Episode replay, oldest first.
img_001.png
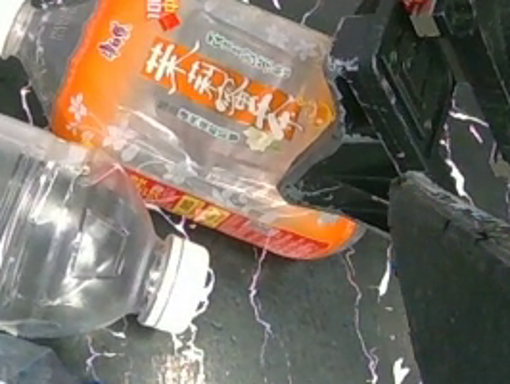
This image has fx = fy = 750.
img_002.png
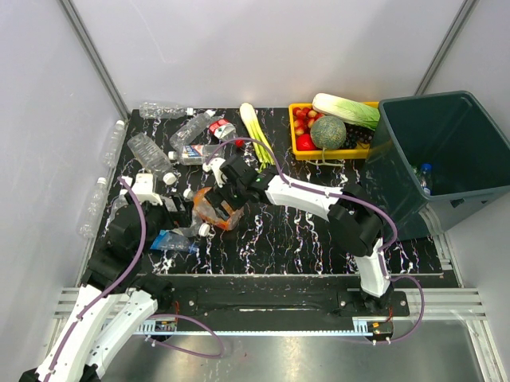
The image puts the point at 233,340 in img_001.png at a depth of 37.9cm.
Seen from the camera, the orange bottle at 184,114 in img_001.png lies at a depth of 31.9cm.
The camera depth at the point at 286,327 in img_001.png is 38.8cm.
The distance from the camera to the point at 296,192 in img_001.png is 31.2cm.
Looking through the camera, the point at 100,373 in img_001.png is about 35.6cm away.
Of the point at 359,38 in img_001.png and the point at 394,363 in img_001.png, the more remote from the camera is the point at 394,363 in img_001.png.
